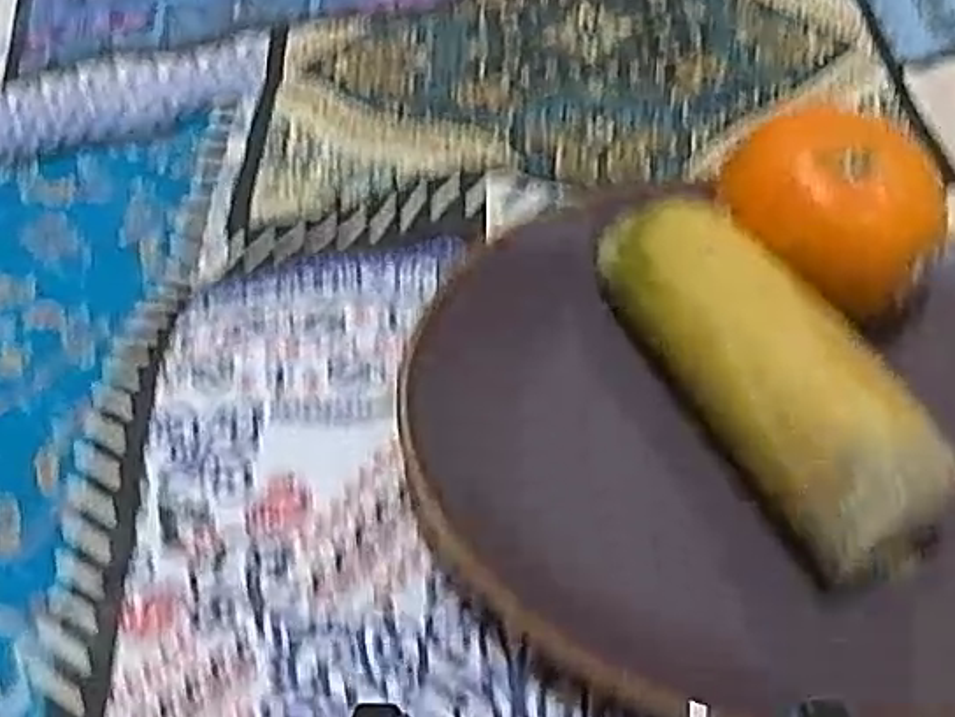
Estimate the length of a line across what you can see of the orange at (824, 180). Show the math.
Actual size: about 5.9 cm
Endpoints: (758, 123), (926, 267)
Apparent size = sqrt((926 - 758)^2 + (267 - 123)^2) = 221 px
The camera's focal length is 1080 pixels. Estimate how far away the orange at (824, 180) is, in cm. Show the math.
Depth = focal length * actual size / apparent size = 1080 * 5.9 / 221 = 28.8 cm
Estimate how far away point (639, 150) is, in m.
0.334
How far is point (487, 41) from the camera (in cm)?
37.9
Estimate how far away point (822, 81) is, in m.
0.373
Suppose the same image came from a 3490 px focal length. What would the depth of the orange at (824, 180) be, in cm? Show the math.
Depth = focal length * actual size / apparent size = 3490 * 5.9 / 221 = 93.2 cm
